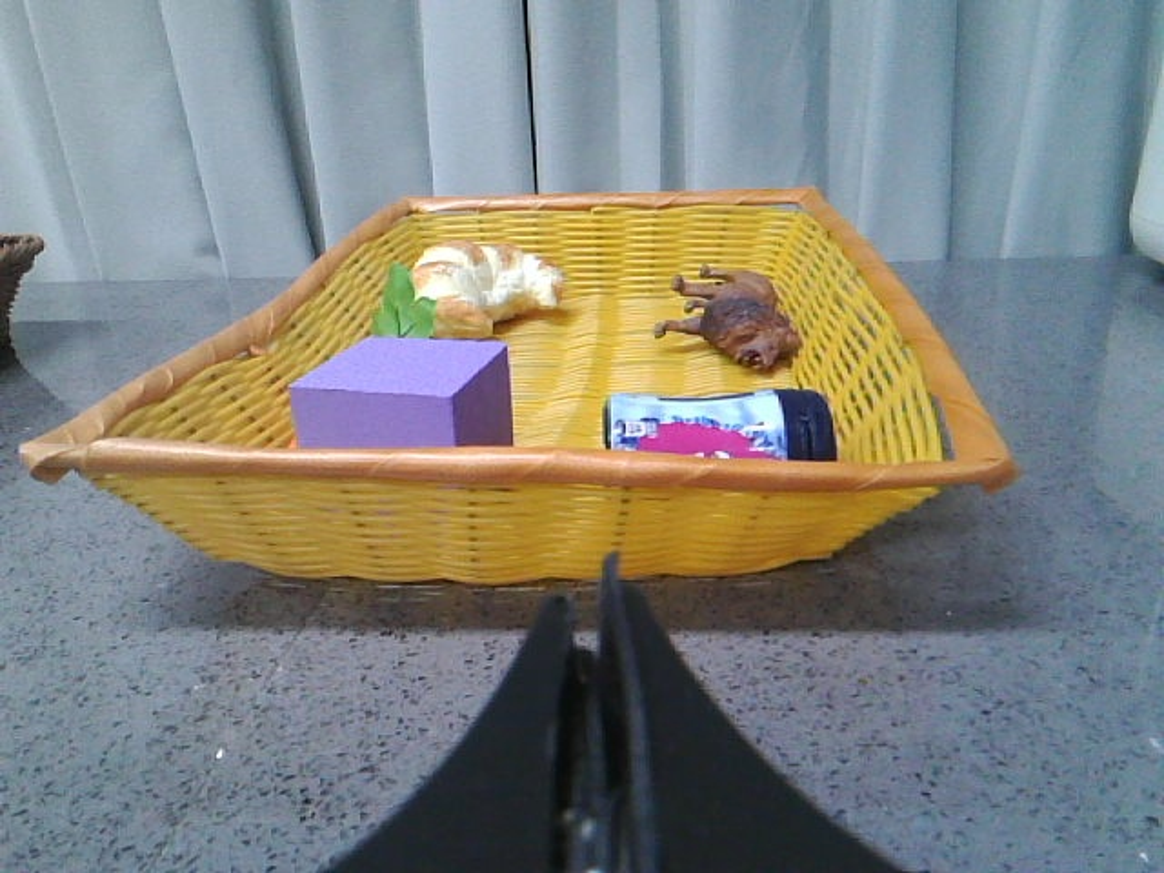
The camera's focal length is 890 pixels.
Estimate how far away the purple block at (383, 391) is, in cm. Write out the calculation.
Physical span ≈ 8.0 cm
Edge pixels: (291, 391), (510, 391)
Span in pixels = 510 − 291 = 219 px
Distance from the camera = focal length × physical span ÷ span in pixels = 890 × 8.0 ÷ 219 = 32.5 cm
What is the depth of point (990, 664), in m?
0.262
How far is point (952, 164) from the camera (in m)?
0.721
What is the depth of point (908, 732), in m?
0.239
